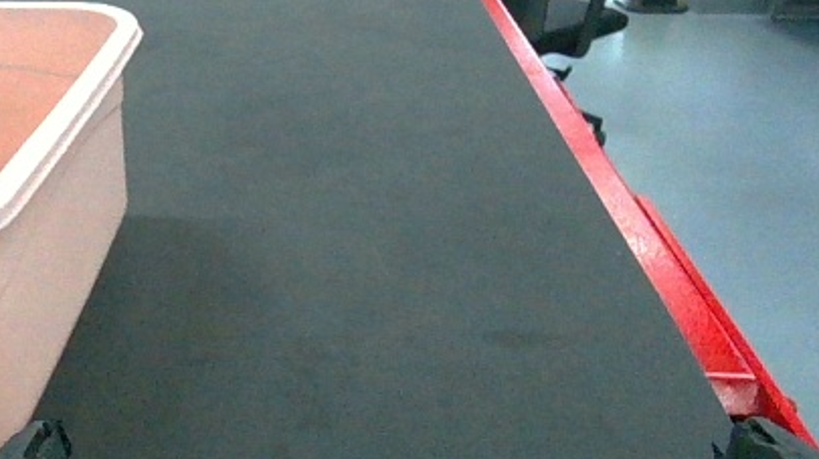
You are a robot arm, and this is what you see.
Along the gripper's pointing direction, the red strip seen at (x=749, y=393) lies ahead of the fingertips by 11.2 inches.
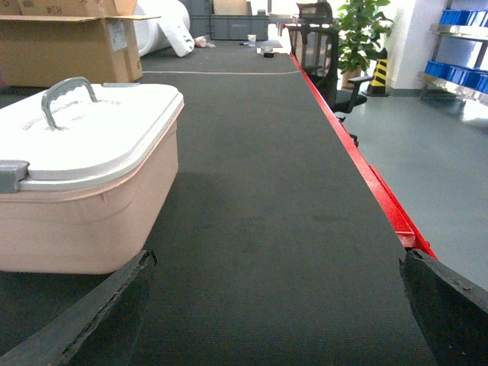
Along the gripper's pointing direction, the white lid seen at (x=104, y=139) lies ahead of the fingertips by 9.1 inches.
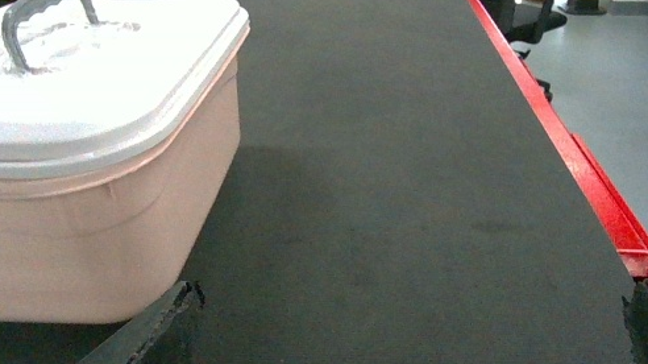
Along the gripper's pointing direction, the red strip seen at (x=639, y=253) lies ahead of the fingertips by 11.5 inches.
